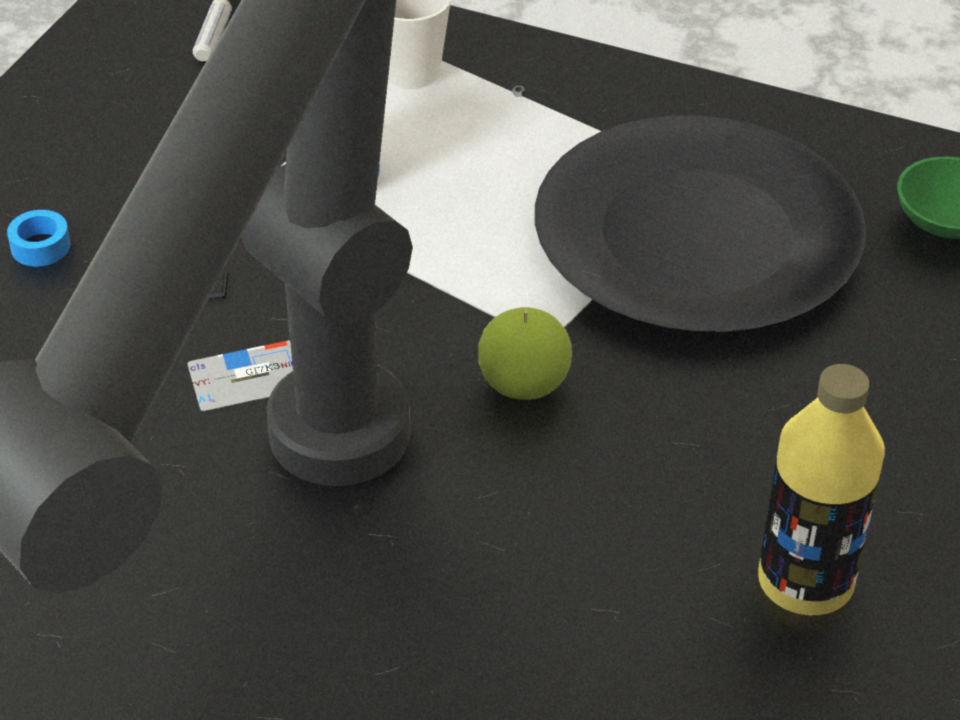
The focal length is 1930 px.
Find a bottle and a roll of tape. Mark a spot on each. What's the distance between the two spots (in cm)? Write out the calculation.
Bottle: at (822, 497), depth ≈ 121.2 cm
Roll of tape: at (41, 248), depth ≈ 152.9 cm
Offset across the image ≈ 58.9 cm
Depth offset = 152.9 - 121.2 = 31.7 cm
Total distance = sqrt(offset across the image^2 + depth offset^2) = sqrt(58.9^2 + 31.7^2) = 66.9 cm
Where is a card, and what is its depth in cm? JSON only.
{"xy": [240, 375], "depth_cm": 145.3}
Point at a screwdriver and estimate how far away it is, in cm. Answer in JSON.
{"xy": [212, 29], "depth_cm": 173.7}
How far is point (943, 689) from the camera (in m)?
1.253
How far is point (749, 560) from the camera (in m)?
1.329
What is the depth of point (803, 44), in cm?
318.8
